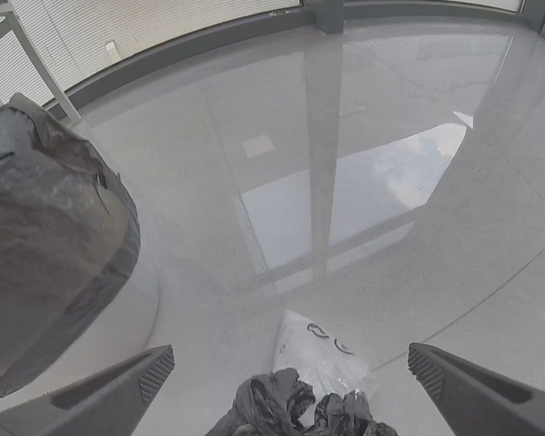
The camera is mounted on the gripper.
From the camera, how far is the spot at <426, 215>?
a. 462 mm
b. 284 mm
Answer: b. 284 mm
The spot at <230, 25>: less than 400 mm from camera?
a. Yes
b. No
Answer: b. No
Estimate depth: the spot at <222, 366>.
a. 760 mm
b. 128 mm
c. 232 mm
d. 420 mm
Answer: c. 232 mm
